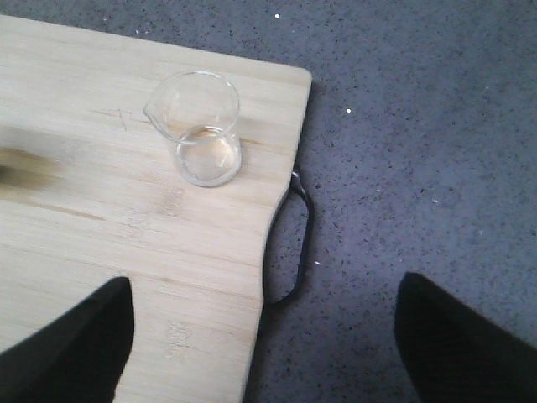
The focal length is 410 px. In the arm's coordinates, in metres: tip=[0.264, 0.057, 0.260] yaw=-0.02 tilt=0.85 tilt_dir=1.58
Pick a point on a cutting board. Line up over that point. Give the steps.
Cutting board: at (97, 206)
Going straight down, the gripper lands at: (281, 361)
Gap right in the image ≈ -0.113 m
Gap up in the image ≈ 0.093 m
Image right, in the arm's axes = (cos(yaw), sin(yaw)) = (cos(-0.02), sin(-0.02)) = (1.000, -0.020)
Image up, in the arm's axes = (-sin(yaw), cos(yaw)) = (0.020, 1.000)
Move = gap right × image right + gap up × image up = -0.113 × (1.000, -0.020) + 0.093 × (0.020, 1.000) = (-0.111, 0.095) m
New position = tip + move = (0.264, 0.057) + (-0.111, 0.095) = (0.153, 0.152) m
Length of the move = √((-0.111)² + 0.095²) = 0.146 m
Already lined up (within 0.02 m)? 0.146 ≥ 0.02, so no
